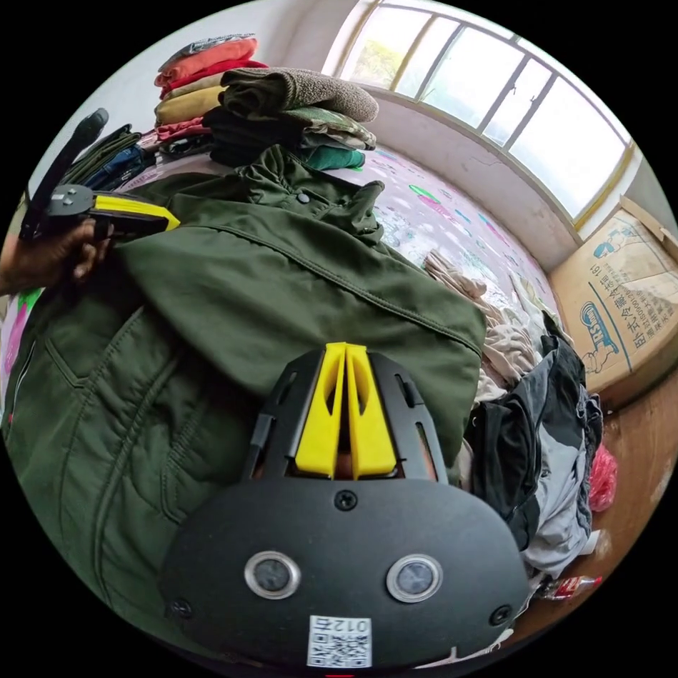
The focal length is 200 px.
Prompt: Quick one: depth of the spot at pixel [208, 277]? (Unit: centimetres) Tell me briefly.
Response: Maybe 15.2 centimeters.

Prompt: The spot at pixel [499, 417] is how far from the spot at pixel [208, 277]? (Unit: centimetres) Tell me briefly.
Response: roughly 34.7 centimeters

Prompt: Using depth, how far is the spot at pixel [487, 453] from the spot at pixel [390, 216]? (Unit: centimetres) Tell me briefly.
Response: That's roughly 48.4 centimeters.

